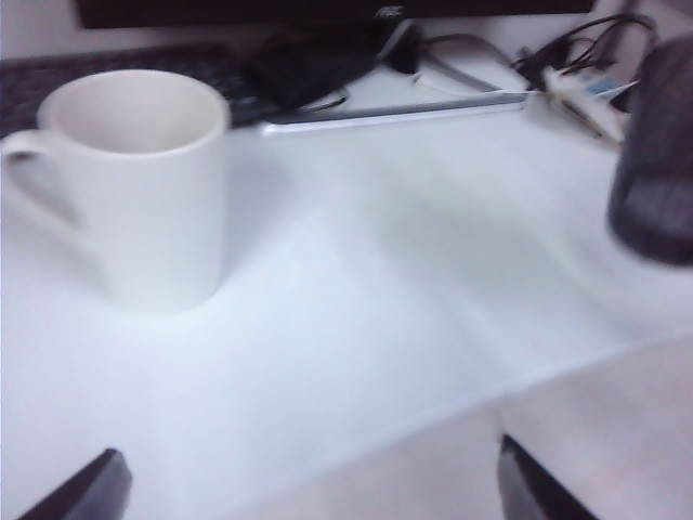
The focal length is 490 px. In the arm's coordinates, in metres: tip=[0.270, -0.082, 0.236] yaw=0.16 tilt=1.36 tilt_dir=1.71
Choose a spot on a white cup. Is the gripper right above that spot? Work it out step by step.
White cup: pixel (133, 143)
Going straight down, the gripper lands: below the picture
Offset right in the picture ~ -0.120 m
Offset up in the picture ~ 0.219 m
Picture right, in the arm's axes = (cos(yaw), sin(yaw)) = (cos(0.16), sin(0.16)) = (0.987, 0.159)
Picture up, in the arm's axes = (-sin(yaw), cos(yaw)) = (-0.159, 0.987)
Move = offset right * picture right + offset up * picture up = -0.120 * (0.987, 0.159) + 0.219 * (-0.159, 0.987) = (-0.153, 0.197) m
Target = tip + move = (0.270, -0.082) + (-0.153, 0.197) = (0.117, 0.115) m
Distance to move = sqrt((-0.153)**2 + 0.197**2) = 0.249 m
Lined up (within 0.02 m)? 0.249 >= 0.02, so no
